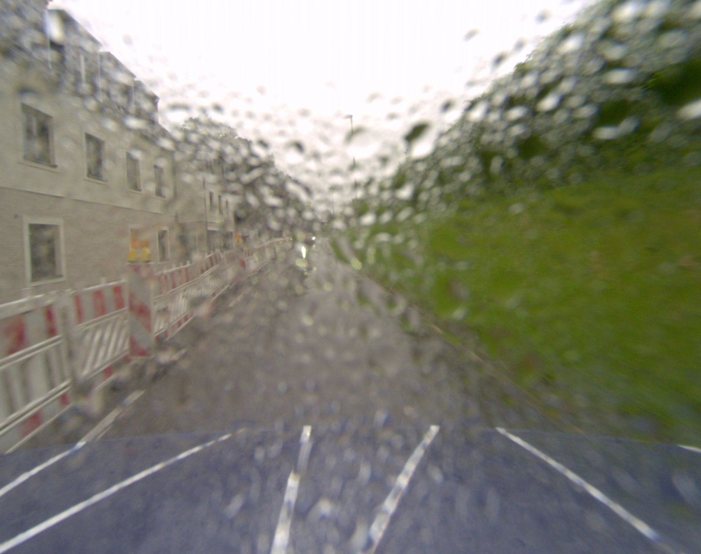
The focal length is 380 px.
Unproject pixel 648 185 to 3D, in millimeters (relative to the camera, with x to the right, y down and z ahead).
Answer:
(4921, -1567, 6809)

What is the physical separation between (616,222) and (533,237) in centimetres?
165

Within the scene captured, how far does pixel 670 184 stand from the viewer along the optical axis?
6306mm

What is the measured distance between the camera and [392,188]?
27.2 m

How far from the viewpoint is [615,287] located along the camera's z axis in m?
4.73

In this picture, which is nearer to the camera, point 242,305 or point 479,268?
point 479,268

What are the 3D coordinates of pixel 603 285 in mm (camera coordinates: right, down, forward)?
(2978, 72, 4927)

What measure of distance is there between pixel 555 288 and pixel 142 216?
13940 mm

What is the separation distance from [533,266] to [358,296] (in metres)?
4.27

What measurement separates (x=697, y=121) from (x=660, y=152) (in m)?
0.78

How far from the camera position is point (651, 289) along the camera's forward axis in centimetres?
432

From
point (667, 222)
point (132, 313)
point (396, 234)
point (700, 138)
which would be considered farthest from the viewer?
point (396, 234)

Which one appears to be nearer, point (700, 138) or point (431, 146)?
point (700, 138)

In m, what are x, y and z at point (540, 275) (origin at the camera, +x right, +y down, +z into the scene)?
(2.84, -0.06, 6.17)

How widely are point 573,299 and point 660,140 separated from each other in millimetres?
4446

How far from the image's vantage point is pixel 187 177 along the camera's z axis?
874 inches

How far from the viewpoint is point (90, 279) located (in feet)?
34.0

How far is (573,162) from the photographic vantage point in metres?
9.20

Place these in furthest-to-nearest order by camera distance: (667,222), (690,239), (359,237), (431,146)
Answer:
(359,237) → (431,146) → (667,222) → (690,239)

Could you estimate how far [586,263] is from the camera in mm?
5652

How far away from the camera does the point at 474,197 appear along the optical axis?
14.2m

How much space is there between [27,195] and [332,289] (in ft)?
26.0

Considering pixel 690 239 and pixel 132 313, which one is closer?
pixel 132 313
